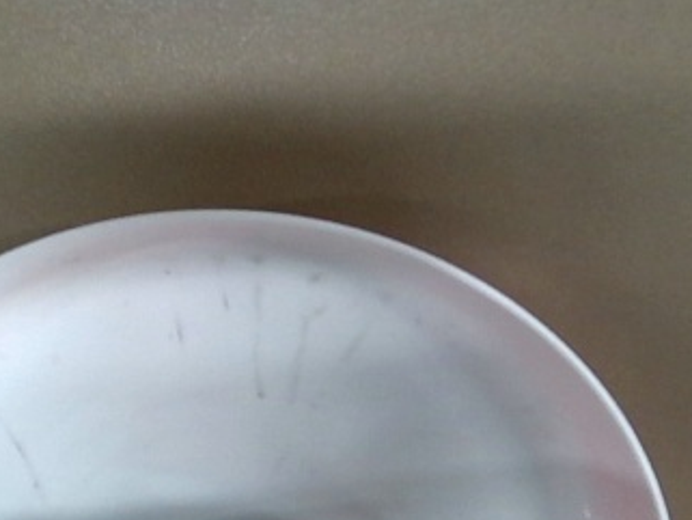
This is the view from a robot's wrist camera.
the pink plate seen at column 231, row 365 camera range (inches) = 6.6
pixel column 35, row 266 depth from viewpoint (inches) = 5.9
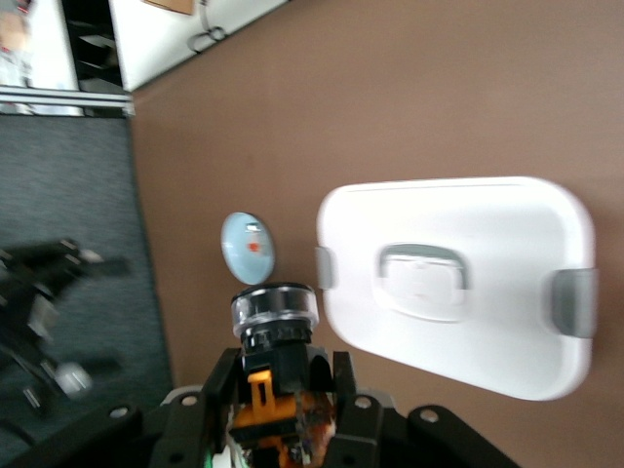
the switch seen at column 273, row 323 camera range (inches) = 5.9
pixel column 502, row 341 depth from viewpoint (inches) = 15.8
